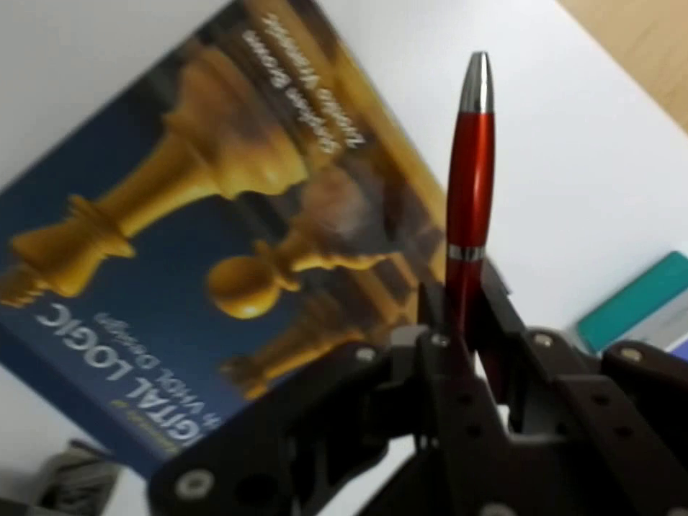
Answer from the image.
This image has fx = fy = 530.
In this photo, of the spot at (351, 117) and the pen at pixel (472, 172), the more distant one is the spot at (351, 117).
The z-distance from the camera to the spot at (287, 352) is 274 millimetres.
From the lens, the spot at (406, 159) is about 239 millimetres away.
